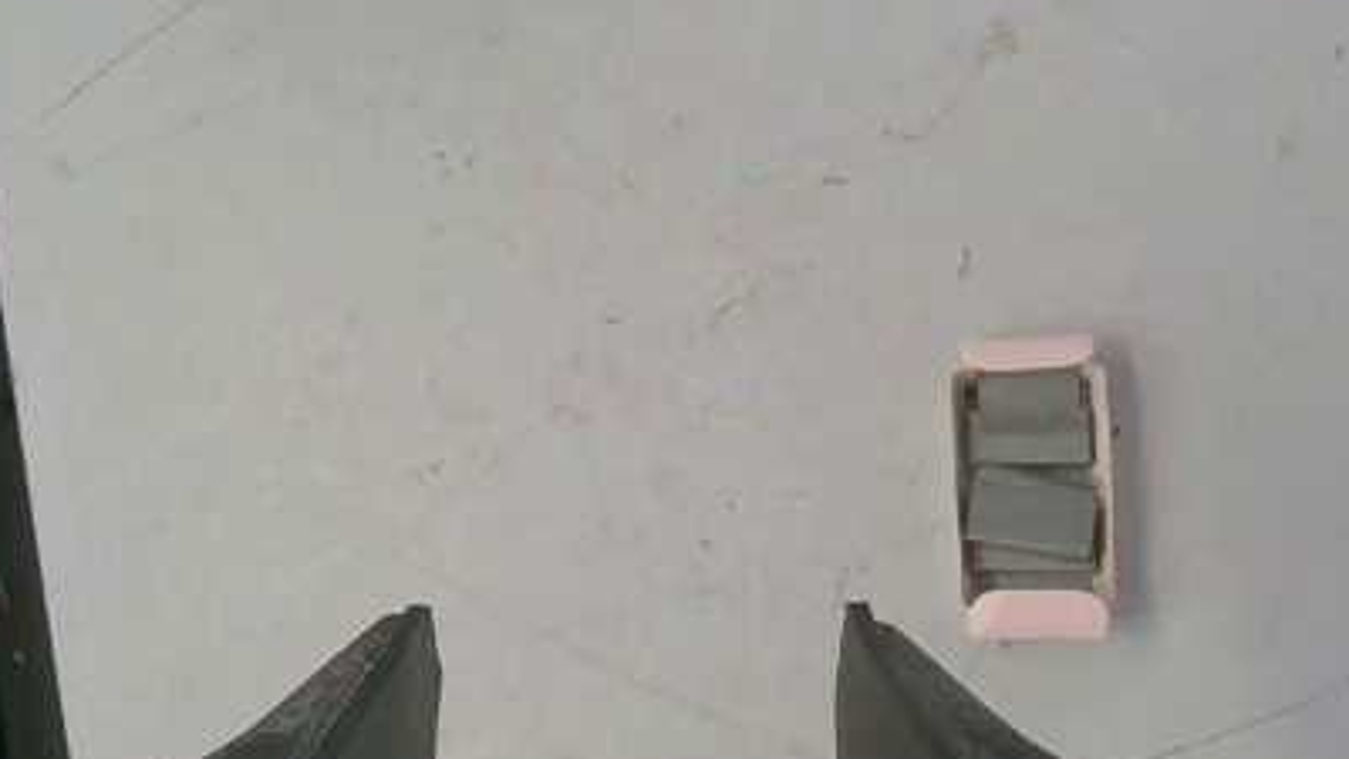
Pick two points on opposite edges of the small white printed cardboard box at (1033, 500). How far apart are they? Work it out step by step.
Actual span: about 6.5 cm
Endpoints: (1033, 339), (1033, 639)
Span in pixels = 639 - 339 = 300 px
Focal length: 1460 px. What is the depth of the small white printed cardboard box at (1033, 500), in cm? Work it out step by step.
Depth = focal length * actual span / span in pixels = 1460 * 6.5 / 300 = 31.6 cm
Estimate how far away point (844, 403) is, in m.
0.339
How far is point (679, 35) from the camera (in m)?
0.365
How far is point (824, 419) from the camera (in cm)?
33.9
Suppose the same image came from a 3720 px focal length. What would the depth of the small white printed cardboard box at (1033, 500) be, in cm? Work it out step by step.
Depth = focal length * actual span / span in pixels = 3720 * 6.5 / 300 = 80.6 cm
